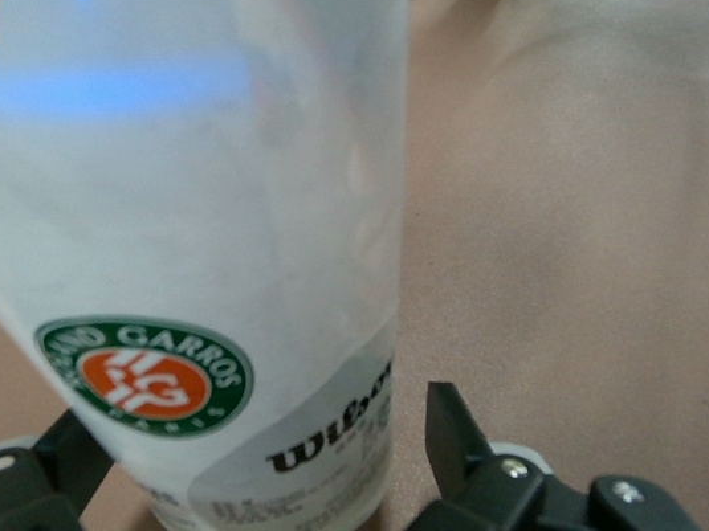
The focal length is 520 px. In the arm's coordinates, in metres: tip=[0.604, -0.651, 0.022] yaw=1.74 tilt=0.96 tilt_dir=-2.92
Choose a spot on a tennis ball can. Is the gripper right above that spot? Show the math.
Tennis ball can: at (143, 93)
Going straight down, the gripper lands at: (285, 446)
Gap right in the image ≈ 0.004 m
Gap up in the image ≈ -0.032 m (measured in the arm's xy plane; from this camera angle, the point appears above the landing spot)
Image right, in the arm's axes = (cos(yaw), sin(yaw)) = (cos(1.74), sin(1.74)) = (-0.168, 0.986)
Image up, in the arm's axes = (-sin(yaw), cos(yaw)) = (-0.986, -0.168)
Move = gap right × image right + gap up × image up = 0.004 × (-0.168, 0.986) + (-0.032) × (-0.986, -0.168) = (0.031, 0.009) m
New position = tip + move = (0.604, -0.651) + (0.031, 0.009) = (0.635, -0.642) m
Distance to move = √(0.031² + 0.009²) = 0.032 m
Lined up (within 0.02 m)? 0.032 ≥ 0.02, so no
